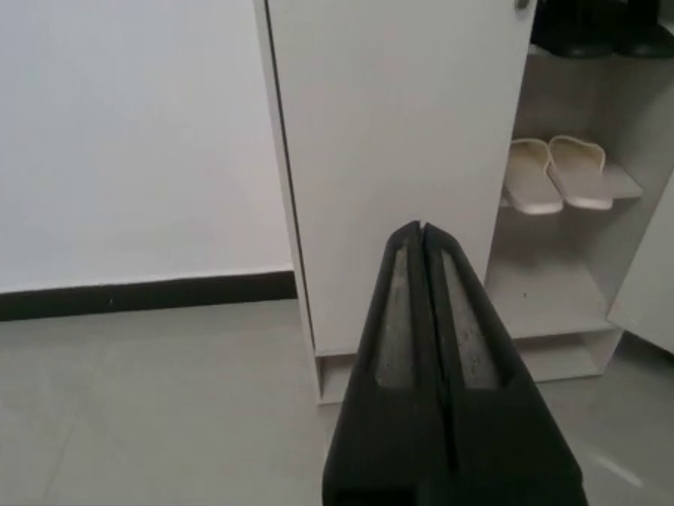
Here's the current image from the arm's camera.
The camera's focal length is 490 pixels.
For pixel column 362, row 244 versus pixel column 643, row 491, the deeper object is pixel column 643, row 491.
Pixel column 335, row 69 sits 42.7 cm from the camera.
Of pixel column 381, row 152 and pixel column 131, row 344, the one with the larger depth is pixel column 131, row 344.
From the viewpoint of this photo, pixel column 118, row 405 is 80.9 cm away.
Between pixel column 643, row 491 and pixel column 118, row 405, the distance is 80.5 cm.
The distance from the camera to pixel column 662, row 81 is 56.7 cm.
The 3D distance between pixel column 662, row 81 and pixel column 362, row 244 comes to 42.3 cm.
